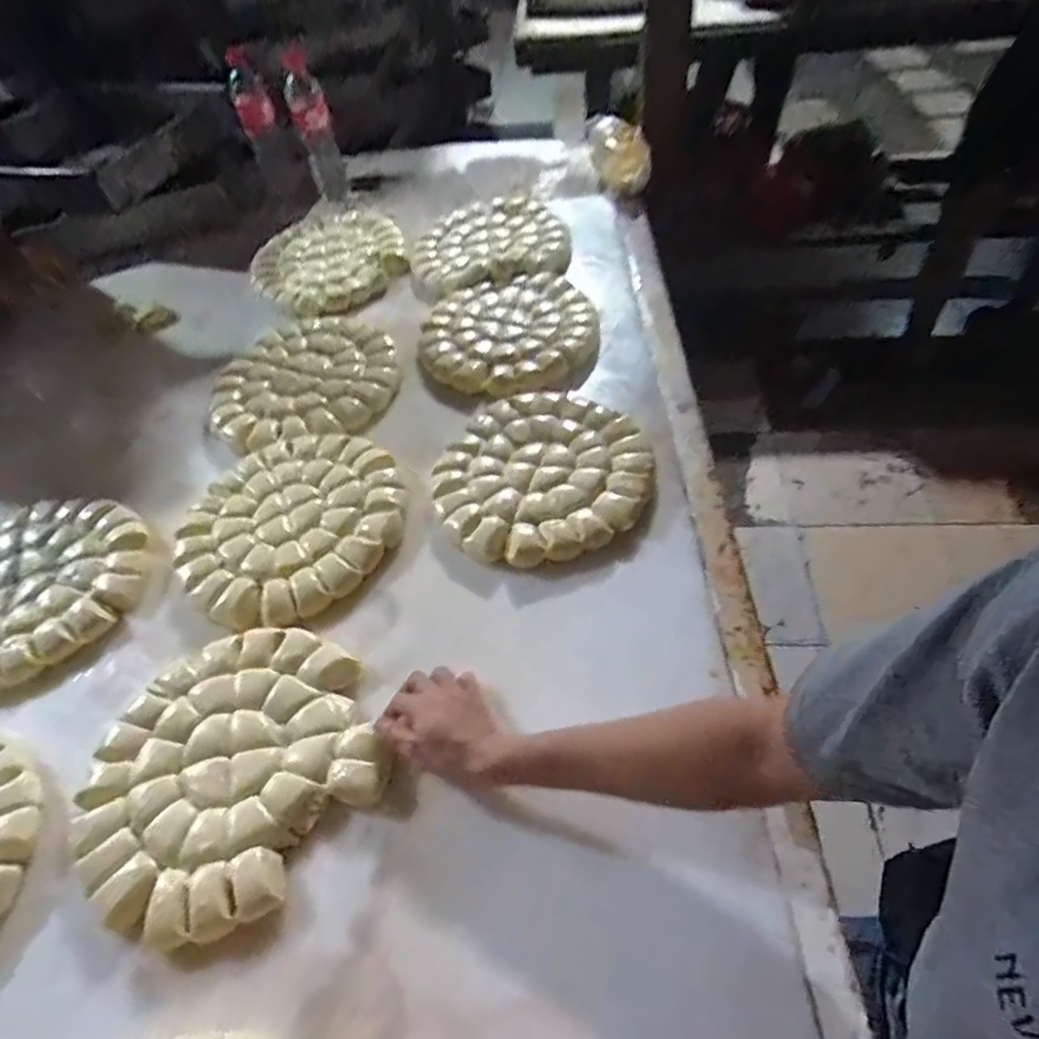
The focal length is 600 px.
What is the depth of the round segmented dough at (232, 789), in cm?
56.3
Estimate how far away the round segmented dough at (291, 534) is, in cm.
74.2
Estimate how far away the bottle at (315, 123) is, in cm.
115.8
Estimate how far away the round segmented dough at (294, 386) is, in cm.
90.1
